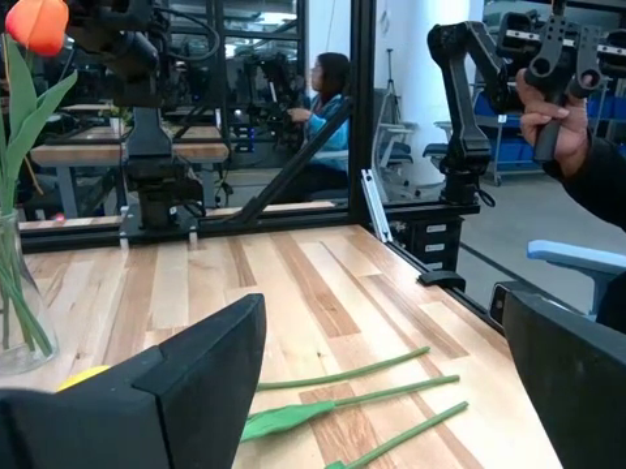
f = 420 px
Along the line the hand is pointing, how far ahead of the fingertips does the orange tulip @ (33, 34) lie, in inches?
9.7 in

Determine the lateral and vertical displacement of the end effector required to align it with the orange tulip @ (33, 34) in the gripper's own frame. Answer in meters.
0.248 m left, then 0.093 m up

